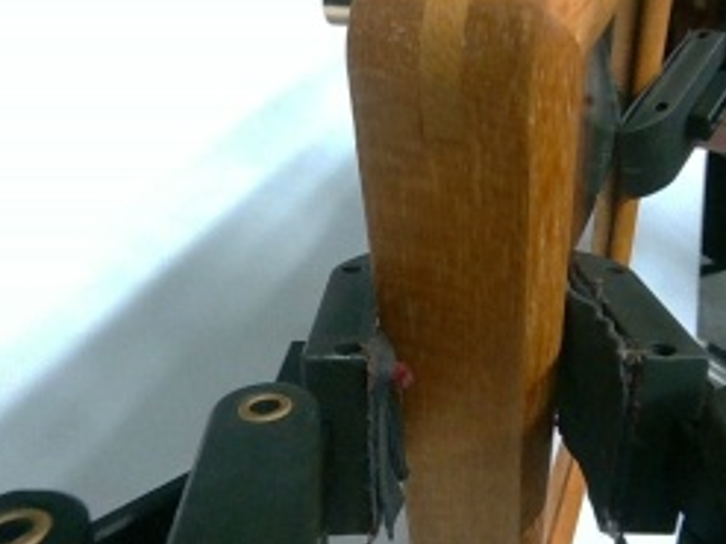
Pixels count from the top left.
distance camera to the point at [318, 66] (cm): 33.7
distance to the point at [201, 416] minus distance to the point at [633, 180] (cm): 3.3
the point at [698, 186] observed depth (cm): 40.0
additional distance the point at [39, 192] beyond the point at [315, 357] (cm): 14.7
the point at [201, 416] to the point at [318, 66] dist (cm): 21.0
